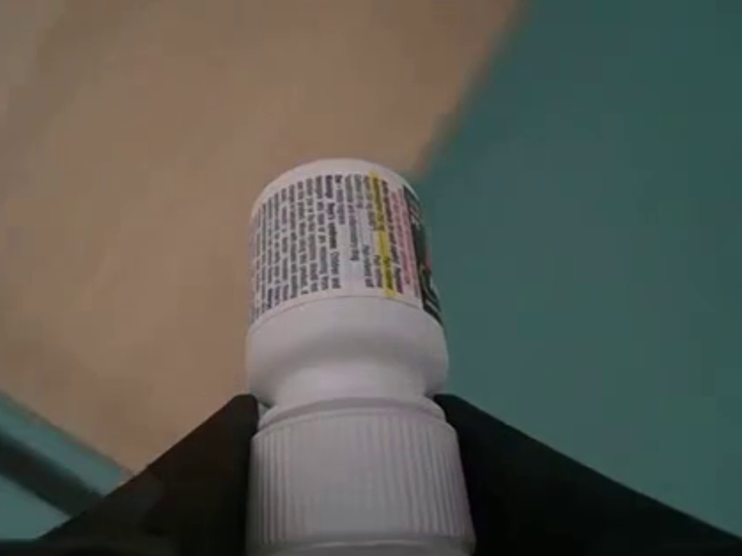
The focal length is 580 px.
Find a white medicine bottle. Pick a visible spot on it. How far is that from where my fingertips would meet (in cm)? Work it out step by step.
Where the fingertips would meet: at (348, 424), depth ≈ 11.0 cm
White medicine bottle: at (344, 248), depth ≈ 9.6 cm
Forward = object depth - fingertip depth = 9.6 - 11.0 = -1.4 cm
Right of the fingertips ≈ -0.2 cm
Down from the fingertips ≈ -3.2 cm
Straight-line distance = sqrt(forward^2 + right^2 + down^2) = sqrt((-1.4)^2 + (-0.2)^2 + (-3.2)^2) = 3.5 cm
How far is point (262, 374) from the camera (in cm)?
9.4
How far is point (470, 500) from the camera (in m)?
0.09
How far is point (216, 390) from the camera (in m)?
0.19
